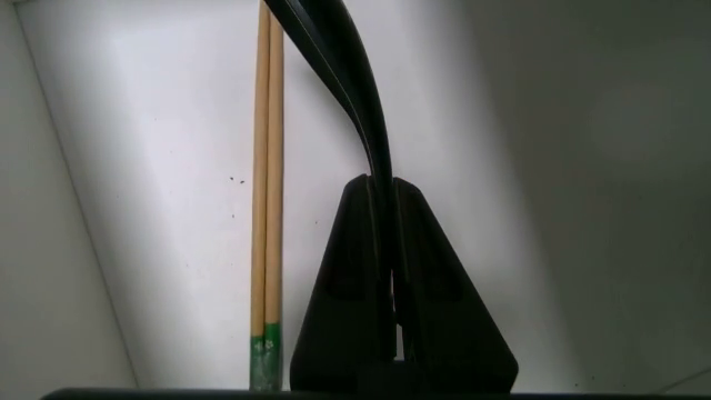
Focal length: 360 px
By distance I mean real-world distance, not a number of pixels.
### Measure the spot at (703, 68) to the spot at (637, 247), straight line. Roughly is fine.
4in

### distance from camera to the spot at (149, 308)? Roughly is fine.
7in

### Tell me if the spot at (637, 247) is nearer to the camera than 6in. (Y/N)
N

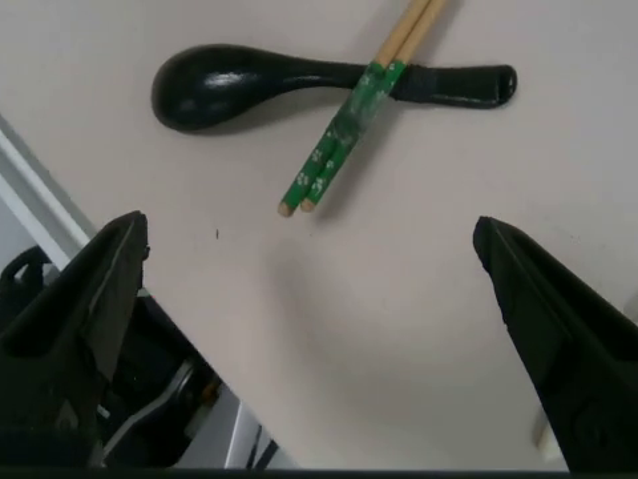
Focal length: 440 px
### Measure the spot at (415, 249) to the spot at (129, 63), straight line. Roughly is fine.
6in

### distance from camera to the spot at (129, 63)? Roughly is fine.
8in

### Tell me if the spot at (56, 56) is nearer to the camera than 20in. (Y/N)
Y

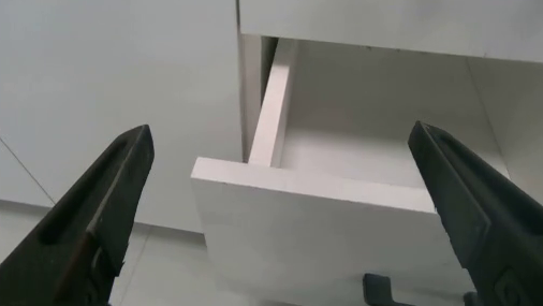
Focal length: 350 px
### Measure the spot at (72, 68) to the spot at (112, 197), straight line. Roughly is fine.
13in

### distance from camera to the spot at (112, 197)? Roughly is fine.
4in

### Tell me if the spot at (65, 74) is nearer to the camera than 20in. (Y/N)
Y

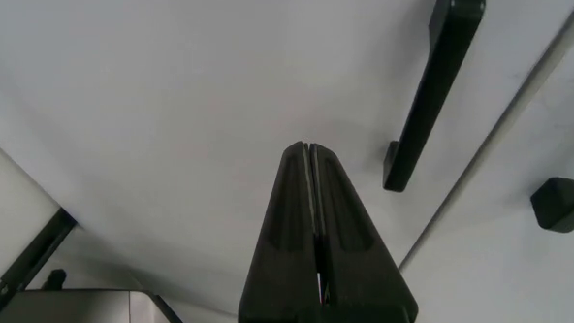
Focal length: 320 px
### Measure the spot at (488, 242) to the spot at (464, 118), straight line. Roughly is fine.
4in

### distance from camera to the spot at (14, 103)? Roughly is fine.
9in

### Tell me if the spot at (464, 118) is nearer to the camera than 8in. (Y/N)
Y

